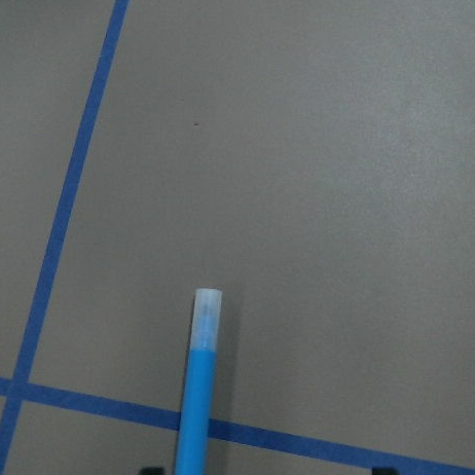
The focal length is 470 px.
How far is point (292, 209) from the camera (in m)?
0.301
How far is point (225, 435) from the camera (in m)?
0.266
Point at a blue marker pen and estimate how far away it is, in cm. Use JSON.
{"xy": [198, 385], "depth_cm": 26.3}
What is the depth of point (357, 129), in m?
0.315
